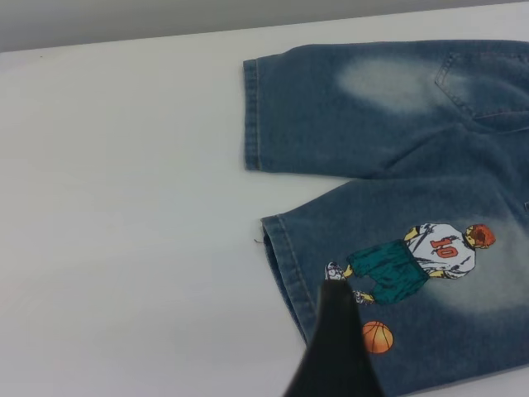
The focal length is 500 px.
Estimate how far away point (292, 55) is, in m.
0.656
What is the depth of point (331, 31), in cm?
70.8
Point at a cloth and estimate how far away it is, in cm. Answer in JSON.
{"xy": [423, 120], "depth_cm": 59.3}
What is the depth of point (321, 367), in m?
0.087
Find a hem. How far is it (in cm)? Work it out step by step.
Position in the image: (285, 269)
Edges: (277, 283), (301, 274)
Span in pixels = sqrt((301 - 277)^2 + (283 - 274)^2) = 26 px
Actual span ≈ 2.4 cm
Distance = focal length * actual span / span in pixels = 500 * 2.4 / 26 = 46.2 cm
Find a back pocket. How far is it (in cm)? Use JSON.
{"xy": [488, 83], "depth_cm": 63.6}
